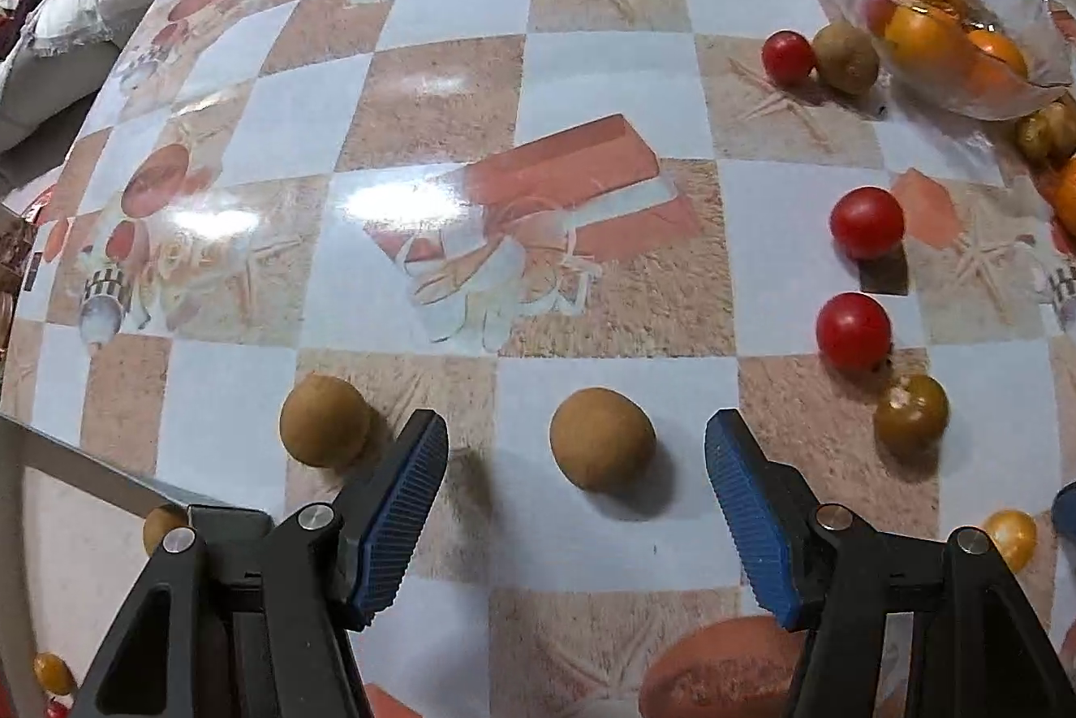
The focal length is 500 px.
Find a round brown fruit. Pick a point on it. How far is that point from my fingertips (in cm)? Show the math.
Where the fingertips would meet: pixel (574, 418), depth ~ 13.1 cm
Round brown fruit: pixel (600, 439), depth ~ 10.9 cm
Forward = object depth - fingertip depth = 10.9 - 13.1 = -2.2 cm
Right of the fingertips ~ 0.6 cm
Down from the fingertips ~ -0.1 cm
Straight-line distance = sqrt(forward**2 + right**2 + down**2) = sqrt((-2.2)**2 + 0.6**2 + (-0.1)**2) = 2.3 cm
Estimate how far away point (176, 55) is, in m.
0.211
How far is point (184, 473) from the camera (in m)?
0.128
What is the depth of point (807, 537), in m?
0.071
